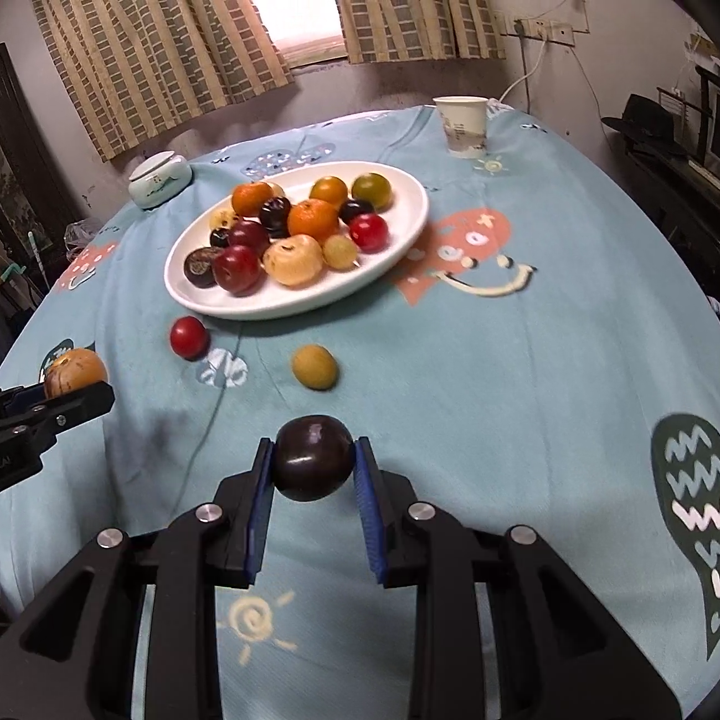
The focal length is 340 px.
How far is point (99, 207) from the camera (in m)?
1.34
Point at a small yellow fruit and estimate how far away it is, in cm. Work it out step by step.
Position in the image: (315, 368)
Opposite edges: (297, 350), (333, 385)
Apparent span = sqrt((333 - 297)^2 + (385 - 350)^2) = 50 px
Physical span ≈ 3.0 cm
Distance = focal length * physical span / apparent span = 340 * 3.0 / 50 = 20.4 cm
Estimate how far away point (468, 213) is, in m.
0.28
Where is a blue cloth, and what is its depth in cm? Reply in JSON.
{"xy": [522, 406], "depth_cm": 16.0}
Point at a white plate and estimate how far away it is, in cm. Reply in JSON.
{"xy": [270, 308], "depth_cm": 22.0}
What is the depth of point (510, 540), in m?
0.06
